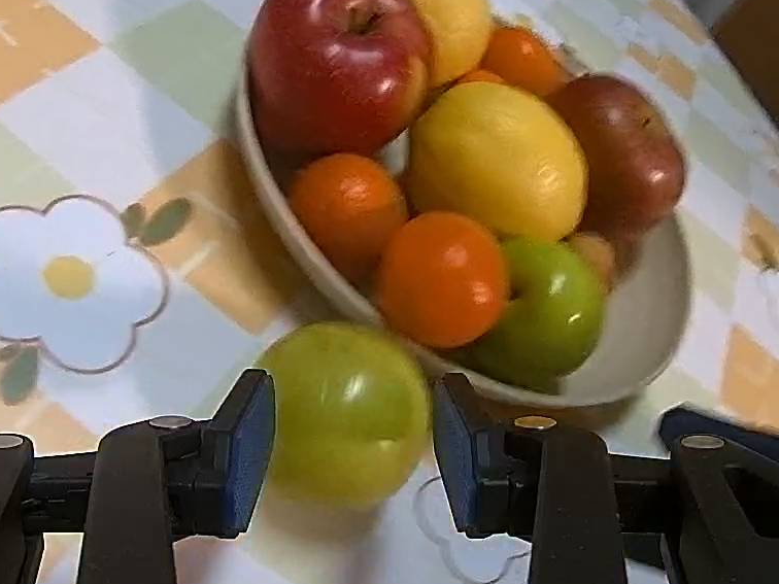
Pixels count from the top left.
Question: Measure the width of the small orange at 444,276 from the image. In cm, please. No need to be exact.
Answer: 3

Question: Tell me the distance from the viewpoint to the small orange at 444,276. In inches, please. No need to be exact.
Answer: 8

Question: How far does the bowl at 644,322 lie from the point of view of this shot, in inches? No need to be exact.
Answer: 11

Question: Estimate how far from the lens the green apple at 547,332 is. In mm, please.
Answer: 214

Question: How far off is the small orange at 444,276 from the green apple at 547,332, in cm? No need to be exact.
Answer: 4

